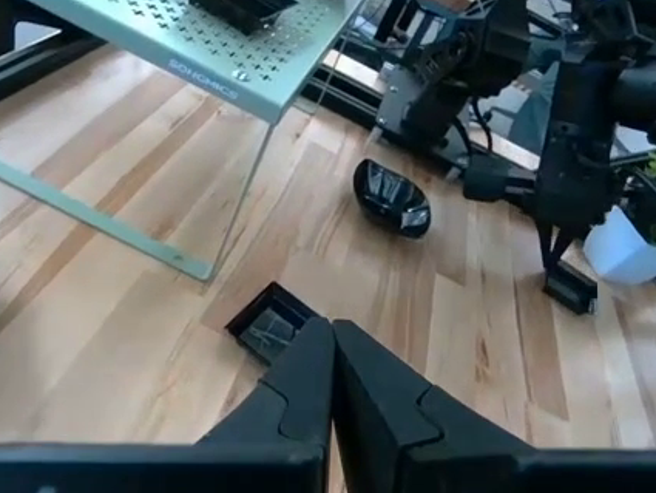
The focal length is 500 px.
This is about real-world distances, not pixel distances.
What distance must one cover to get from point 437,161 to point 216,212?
0.32 m

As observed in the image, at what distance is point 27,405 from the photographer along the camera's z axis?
0.25 meters

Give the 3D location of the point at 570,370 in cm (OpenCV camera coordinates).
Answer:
(22.1, 11.4, 47.0)

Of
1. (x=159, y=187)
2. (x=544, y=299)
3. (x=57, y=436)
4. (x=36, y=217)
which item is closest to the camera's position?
(x=57, y=436)

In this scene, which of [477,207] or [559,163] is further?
[477,207]

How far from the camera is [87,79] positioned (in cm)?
47.0

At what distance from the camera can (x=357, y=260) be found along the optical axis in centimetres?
45.3

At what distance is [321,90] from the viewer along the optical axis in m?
0.63

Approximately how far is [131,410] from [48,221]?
0.15 meters

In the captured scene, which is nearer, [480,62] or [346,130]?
[480,62]

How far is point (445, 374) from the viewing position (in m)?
0.40

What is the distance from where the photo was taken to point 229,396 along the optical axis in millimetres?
308

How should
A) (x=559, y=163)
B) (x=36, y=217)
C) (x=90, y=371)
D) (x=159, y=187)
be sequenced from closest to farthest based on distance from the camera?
(x=90, y=371)
(x=36, y=217)
(x=159, y=187)
(x=559, y=163)

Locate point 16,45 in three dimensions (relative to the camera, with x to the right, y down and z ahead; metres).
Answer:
(-0.295, -0.190, 0.453)

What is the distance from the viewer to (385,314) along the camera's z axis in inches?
16.50

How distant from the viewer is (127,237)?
0.36m

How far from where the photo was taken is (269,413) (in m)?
0.06

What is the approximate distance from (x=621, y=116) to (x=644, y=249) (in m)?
0.21

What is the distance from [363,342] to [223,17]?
0.28m

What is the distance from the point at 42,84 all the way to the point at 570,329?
0.56 metres

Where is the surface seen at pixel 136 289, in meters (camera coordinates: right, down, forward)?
(-0.131, 0.030, 0.333)

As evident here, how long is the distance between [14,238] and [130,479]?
34.7 centimetres

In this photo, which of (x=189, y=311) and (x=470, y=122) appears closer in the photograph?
(x=189, y=311)
